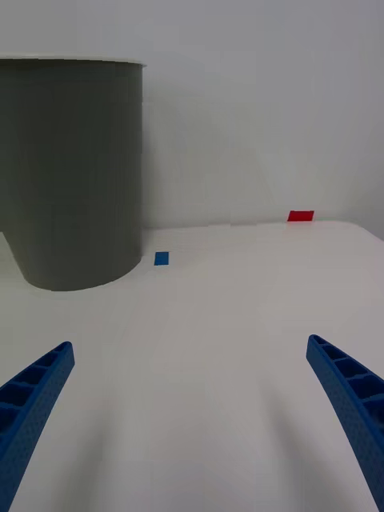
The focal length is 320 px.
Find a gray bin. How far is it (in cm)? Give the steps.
Position in the image: (72, 168)
Opposite edges: (71, 60), (71, 290)
Apparent size = 290 - 60 = 230 px
Physical size ~ 23.0 cm
Distance from the camera = focal length * physical size / apparent size = 320 * 23.0 / 230 = 32.0 cm
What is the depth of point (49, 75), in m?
0.25
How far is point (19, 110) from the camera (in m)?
0.26
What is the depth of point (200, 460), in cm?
19.2
